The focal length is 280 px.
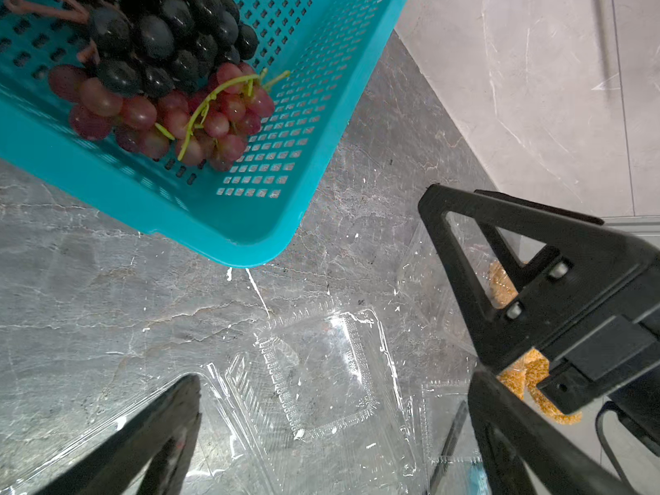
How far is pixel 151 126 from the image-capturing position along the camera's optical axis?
174 mm

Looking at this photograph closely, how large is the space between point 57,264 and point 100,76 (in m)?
0.116

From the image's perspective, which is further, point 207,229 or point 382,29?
point 382,29

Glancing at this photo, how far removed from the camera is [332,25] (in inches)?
10.38

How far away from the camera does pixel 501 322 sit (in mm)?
112

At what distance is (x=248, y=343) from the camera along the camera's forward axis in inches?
10.48

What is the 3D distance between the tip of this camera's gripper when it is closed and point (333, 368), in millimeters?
252

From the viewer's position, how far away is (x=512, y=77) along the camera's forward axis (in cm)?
43.0

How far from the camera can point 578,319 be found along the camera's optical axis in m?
0.098

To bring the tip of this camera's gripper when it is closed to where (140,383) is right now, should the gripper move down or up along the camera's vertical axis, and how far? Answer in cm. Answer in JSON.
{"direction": "down", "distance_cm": 4.8}

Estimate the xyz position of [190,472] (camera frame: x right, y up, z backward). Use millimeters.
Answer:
(-114, -173, -237)

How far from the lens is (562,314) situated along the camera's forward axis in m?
0.100

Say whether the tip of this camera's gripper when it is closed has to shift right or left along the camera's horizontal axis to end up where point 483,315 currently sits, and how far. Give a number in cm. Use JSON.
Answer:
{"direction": "right", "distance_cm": 6.3}

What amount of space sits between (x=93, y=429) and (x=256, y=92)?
9.86 inches

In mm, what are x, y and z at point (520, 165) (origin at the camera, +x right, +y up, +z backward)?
(426, 172, -602)

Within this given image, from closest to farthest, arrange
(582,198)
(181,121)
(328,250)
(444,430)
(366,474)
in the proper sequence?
(181,121)
(328,250)
(366,474)
(444,430)
(582,198)

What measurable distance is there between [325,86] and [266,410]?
281 millimetres

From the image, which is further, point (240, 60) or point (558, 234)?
point (240, 60)

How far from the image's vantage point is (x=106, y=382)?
0.201m

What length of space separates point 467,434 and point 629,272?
61.5 cm

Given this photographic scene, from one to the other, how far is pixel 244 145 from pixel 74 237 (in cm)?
12.9

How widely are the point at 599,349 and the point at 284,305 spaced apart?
0.240 m

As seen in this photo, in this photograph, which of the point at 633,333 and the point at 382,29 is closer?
the point at 633,333

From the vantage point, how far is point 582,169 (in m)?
0.557

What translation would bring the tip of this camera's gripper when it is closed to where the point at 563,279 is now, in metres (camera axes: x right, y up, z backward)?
(0.084, 0.036, -0.003)

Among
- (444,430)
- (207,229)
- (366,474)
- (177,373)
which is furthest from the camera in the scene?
(444,430)

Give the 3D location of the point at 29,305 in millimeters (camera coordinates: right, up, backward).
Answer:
(-185, -33, -176)
